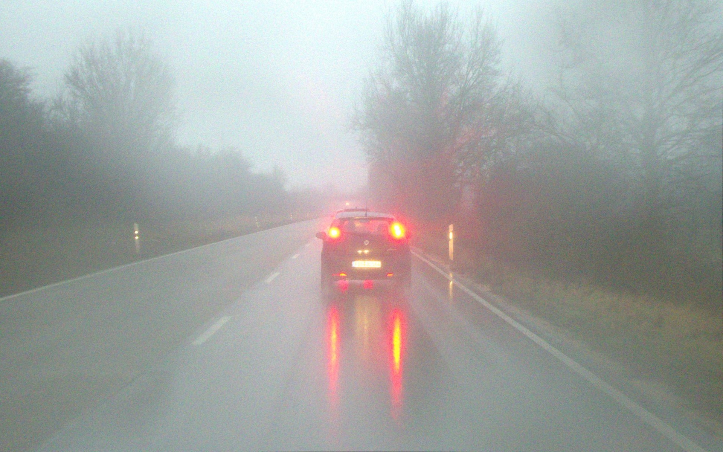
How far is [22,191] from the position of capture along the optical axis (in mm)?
37037

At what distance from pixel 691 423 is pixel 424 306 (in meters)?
13.2

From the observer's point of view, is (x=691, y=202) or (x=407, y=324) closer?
(x=407, y=324)

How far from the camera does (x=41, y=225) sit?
1553 inches

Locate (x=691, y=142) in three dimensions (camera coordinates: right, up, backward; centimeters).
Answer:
(736, 174, -2856)

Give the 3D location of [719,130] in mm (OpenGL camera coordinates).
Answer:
(8808, 2217, -31537)

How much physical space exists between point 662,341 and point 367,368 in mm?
8582

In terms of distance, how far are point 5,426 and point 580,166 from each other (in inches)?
1266

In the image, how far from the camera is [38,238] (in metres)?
37.1

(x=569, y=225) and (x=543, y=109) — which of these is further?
(x=543, y=109)

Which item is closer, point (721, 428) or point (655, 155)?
point (721, 428)

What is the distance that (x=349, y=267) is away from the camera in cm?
2270

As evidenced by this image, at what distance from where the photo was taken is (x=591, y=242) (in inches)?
1299

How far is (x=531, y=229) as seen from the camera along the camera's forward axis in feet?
114

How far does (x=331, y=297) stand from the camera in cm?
2258

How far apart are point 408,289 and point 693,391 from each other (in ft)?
37.6

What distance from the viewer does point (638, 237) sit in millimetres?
29118

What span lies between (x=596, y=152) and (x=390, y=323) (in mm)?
12131

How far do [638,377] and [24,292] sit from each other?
13250 mm

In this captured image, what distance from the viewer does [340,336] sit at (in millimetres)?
22598

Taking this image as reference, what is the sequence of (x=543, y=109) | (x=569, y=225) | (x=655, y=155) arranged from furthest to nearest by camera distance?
(x=543, y=109) > (x=569, y=225) > (x=655, y=155)

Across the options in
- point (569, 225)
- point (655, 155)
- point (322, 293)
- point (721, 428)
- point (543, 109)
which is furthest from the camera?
point (543, 109)

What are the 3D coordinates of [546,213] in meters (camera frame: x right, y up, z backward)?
(5.32, 0.23, -36.57)
